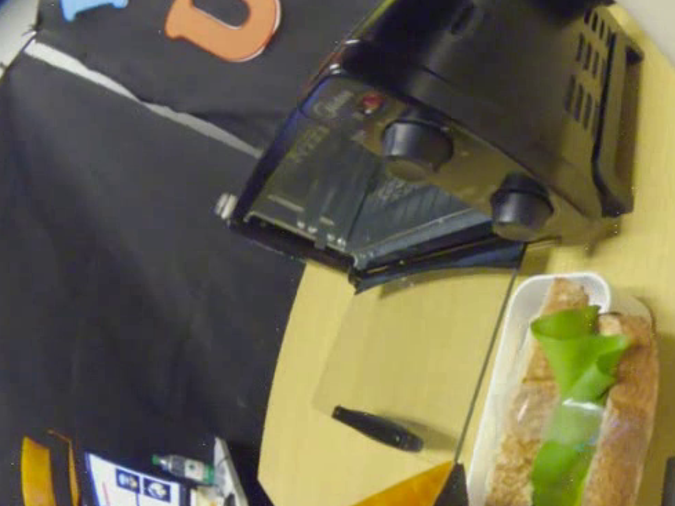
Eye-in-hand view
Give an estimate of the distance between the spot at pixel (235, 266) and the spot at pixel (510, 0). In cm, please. 123.9
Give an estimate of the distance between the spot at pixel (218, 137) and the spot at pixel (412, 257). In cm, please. 98.1
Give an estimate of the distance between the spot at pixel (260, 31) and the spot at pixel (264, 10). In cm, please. 6.4
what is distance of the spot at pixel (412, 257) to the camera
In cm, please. 38.7
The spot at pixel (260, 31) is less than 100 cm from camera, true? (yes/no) Yes
